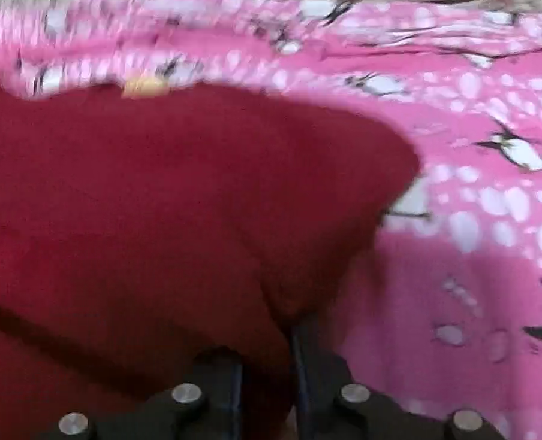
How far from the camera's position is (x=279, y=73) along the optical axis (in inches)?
11.72

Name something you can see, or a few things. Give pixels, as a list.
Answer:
- dark red fleece garment (136, 202)

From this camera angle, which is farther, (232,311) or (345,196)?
(345,196)

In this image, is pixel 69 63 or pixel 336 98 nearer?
pixel 336 98

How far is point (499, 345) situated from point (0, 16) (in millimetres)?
638

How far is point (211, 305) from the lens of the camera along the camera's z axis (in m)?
0.12

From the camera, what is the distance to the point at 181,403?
7.4 centimetres

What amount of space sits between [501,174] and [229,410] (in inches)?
7.98

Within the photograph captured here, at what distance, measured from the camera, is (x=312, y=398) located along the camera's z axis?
0.08m

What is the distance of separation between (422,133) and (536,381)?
165mm

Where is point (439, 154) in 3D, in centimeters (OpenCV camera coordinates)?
(10.1, -4.0, 20.2)

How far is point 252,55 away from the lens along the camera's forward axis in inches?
12.60

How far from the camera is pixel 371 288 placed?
145 mm

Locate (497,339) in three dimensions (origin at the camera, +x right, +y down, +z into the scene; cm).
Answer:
(9.1, 4.7, 12.2)

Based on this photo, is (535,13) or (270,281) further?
(535,13)

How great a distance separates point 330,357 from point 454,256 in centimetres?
8.9

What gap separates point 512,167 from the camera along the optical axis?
0.19m

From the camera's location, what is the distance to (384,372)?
0.399ft
